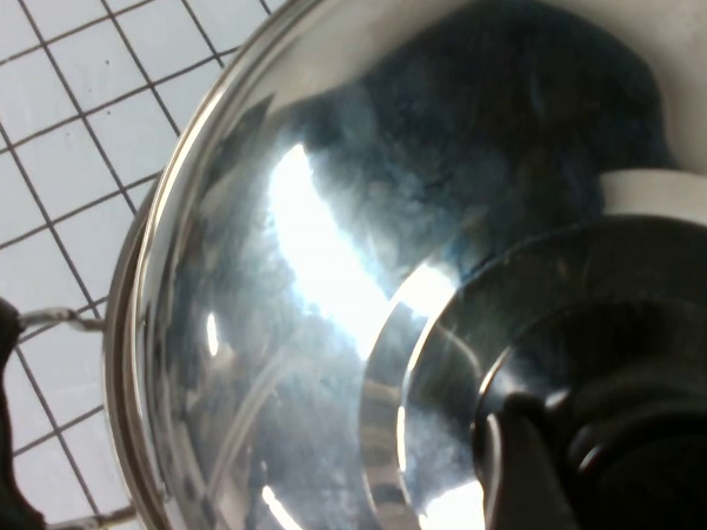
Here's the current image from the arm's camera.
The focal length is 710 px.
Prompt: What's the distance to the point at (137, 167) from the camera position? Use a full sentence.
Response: Judging by eye, the point at (137, 167) is 38.3cm from the camera.

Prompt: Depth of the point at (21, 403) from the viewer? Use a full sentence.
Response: The camera sees the point at (21, 403) at a depth of 34.4cm.

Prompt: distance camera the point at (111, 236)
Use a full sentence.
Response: In this image, the depth of the point at (111, 236) is roughly 37.1cm.

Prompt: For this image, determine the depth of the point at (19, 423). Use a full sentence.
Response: The distance from the camera to the point at (19, 423) comes out to 34.1cm.

